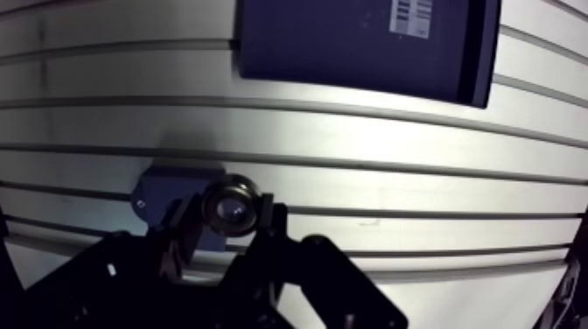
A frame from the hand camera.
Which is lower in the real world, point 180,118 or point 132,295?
Point 180,118 is lower.
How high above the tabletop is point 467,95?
Its height is 2.0 cm.
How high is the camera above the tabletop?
It's 28.1 cm up.
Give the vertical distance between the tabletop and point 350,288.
Its height is 20.2 cm.
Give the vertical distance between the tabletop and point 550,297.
Its height is 1.5 cm.
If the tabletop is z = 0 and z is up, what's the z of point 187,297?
Its height is 21.1 cm.
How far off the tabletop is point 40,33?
It's 0.0 cm up.
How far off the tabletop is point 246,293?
It's 21.1 cm up.
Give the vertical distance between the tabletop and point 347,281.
Its height is 19.9 cm.
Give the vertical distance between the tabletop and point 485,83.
Its height is 2.8 cm.
